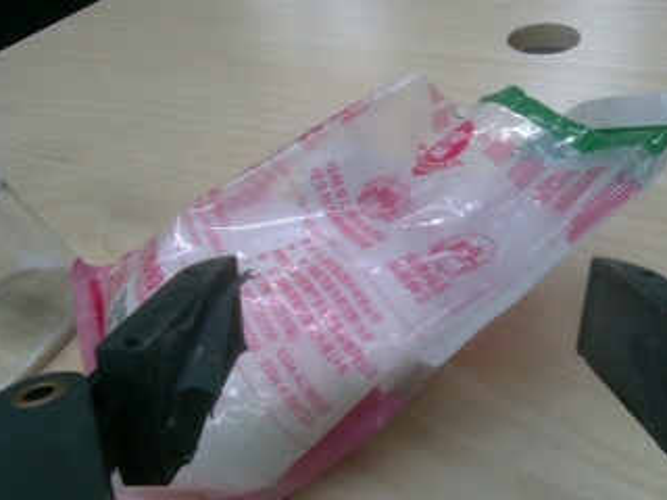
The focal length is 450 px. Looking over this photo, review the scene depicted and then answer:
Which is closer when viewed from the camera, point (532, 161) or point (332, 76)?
point (532, 161)

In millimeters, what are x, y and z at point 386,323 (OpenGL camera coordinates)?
(15, -21, -128)

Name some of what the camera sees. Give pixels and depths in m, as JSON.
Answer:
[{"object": "bag", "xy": [376, 282], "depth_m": 0.137}]

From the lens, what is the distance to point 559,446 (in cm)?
14.1

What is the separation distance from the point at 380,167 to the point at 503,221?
2.00 inches

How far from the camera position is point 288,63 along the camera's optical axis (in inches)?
14.30

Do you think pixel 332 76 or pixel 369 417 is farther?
pixel 332 76

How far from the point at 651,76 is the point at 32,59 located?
1.777 ft

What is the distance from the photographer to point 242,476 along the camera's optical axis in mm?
127

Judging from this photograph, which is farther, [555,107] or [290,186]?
[555,107]

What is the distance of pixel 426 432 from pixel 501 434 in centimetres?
2.5

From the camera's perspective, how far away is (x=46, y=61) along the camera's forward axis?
0.461 metres

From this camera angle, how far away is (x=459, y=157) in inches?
6.36

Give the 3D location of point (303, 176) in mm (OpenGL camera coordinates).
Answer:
(-11, 27, -167)

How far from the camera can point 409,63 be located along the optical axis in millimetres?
327

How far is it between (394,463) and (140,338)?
4.40 inches

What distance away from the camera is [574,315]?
0.170m

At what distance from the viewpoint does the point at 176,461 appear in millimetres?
70
